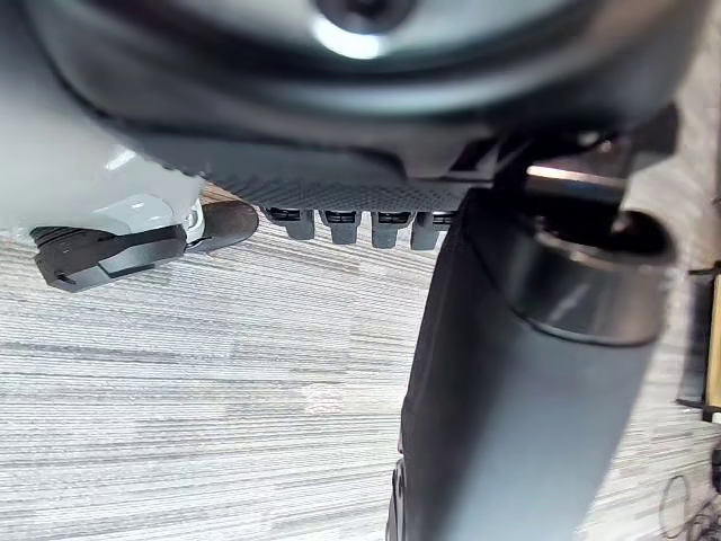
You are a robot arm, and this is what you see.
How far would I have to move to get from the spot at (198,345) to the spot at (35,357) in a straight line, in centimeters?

20.8 cm.

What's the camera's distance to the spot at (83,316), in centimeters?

49.0 cm.

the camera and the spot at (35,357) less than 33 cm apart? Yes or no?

No.

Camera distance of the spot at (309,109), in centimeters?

4.4 cm.

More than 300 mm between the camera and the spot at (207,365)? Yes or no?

Yes.

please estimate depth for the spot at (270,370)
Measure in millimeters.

613 mm.

